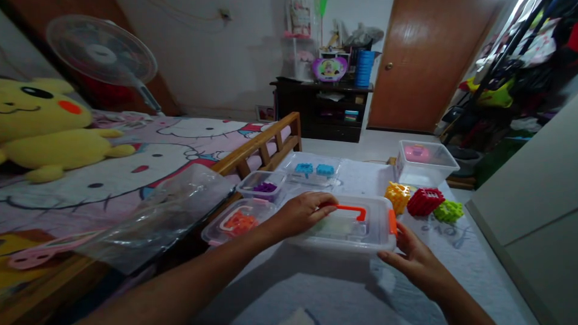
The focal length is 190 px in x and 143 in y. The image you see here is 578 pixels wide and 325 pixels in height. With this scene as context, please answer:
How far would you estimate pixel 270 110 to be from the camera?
8.628 ft

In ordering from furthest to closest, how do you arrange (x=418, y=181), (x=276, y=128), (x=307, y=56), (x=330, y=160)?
(x=307, y=56)
(x=276, y=128)
(x=330, y=160)
(x=418, y=181)

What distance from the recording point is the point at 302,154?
76.1 centimetres

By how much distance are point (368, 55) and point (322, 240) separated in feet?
6.349

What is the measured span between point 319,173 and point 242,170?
0.927 ft

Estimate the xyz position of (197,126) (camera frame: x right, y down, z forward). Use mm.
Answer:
(-528, -287, 1310)

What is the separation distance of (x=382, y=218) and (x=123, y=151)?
114.5 centimetres

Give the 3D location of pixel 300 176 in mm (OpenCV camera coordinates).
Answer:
(39, 59, 597)

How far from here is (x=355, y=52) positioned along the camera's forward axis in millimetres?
1646

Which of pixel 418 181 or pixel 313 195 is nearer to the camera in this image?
pixel 313 195

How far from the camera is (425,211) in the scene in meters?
0.412

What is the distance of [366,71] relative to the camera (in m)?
1.603

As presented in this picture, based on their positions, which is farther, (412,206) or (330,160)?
(330,160)

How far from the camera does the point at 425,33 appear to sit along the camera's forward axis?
1.470m

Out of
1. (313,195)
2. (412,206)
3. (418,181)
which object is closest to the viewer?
(313,195)

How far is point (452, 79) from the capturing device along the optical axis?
5.314ft

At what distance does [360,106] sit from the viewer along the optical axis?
1651 mm

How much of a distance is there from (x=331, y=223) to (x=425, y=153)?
121.6cm

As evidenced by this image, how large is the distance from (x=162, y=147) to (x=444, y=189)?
1.265 metres

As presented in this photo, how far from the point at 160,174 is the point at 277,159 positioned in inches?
17.66

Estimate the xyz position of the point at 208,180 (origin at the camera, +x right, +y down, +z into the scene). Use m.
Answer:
(-0.195, 0.062, 0.542)

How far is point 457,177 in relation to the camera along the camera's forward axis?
47.99 inches

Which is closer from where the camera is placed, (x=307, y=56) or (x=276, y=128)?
(x=276, y=128)
